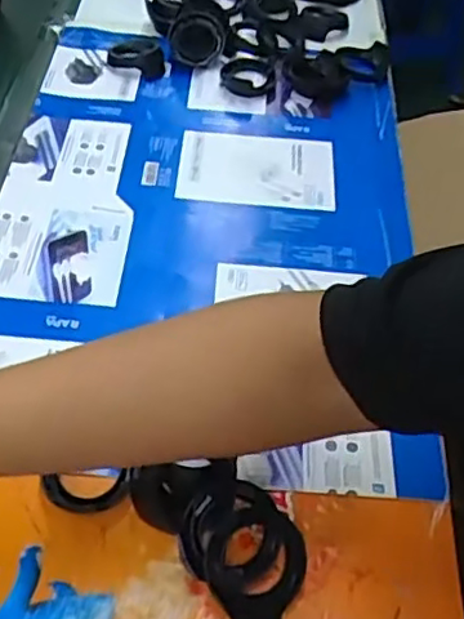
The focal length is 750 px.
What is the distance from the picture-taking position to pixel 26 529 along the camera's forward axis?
0.490 m

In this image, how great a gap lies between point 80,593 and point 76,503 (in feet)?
0.174

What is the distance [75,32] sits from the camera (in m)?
0.852

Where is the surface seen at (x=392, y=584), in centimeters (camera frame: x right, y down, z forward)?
(10.1, 17.2, 48.1)

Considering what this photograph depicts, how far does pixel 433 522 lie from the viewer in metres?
0.504

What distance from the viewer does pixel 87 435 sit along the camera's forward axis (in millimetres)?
403

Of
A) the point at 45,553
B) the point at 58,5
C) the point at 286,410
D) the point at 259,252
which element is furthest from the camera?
the point at 58,5

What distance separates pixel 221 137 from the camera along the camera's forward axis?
756mm

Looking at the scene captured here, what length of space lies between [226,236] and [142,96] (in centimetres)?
22.2

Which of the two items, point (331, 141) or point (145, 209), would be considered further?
point (331, 141)

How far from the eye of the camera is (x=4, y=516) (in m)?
0.496

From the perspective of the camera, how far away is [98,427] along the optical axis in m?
0.402

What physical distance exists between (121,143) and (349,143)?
9.10 inches

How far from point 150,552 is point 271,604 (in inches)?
3.33

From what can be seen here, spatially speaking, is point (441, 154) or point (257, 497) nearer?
point (257, 497)

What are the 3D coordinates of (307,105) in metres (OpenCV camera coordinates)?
(0.080, -0.216, 0.784)

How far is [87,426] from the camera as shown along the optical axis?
401mm

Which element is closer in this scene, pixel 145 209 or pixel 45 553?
pixel 45 553

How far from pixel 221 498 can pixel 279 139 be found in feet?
1.304

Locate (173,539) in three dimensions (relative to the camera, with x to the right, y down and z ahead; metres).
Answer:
(-0.037, 0.147, 0.490)

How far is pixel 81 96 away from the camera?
0.794 metres

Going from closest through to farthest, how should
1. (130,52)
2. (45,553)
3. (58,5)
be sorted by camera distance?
(45,553) → (130,52) → (58,5)

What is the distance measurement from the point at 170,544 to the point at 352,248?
1.017ft
